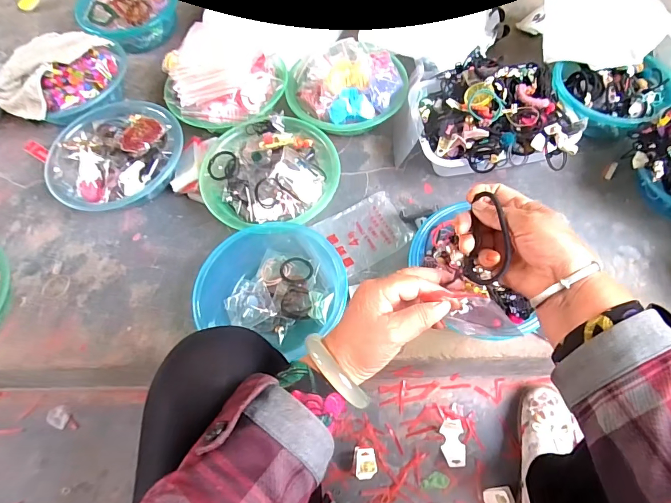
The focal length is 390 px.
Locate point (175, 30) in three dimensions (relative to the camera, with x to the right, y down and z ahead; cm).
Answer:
(-38.2, -53.7, 99.5)

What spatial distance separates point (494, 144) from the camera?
2.054ft

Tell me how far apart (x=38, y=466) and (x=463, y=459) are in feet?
2.503

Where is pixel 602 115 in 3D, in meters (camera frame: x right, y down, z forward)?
(0.501, -0.254, 0.691)

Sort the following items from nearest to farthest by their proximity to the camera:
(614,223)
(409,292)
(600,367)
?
(600,367) → (409,292) → (614,223)

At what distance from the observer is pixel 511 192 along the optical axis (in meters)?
0.351

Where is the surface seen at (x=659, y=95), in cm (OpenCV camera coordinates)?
(61.3, -29.6, 68.9)

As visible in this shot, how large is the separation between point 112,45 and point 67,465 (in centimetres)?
82.5

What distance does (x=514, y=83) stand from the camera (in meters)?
0.664

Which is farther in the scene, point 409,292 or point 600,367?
point 409,292

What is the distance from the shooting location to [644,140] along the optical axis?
24.80 inches

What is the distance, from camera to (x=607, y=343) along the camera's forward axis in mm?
258

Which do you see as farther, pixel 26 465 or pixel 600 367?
pixel 26 465

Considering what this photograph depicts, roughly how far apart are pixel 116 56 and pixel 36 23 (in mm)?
402

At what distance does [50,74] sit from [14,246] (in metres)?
0.325

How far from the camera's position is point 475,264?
13.41 inches

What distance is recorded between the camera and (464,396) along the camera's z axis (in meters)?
0.733

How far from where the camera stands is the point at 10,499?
0.752 metres

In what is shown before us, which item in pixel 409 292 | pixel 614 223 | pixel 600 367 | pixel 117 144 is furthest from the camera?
pixel 117 144

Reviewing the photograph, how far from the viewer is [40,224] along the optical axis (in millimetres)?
780

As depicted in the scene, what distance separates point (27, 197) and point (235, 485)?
0.773m

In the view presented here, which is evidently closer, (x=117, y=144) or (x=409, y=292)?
(x=409, y=292)

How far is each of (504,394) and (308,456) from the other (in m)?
0.571
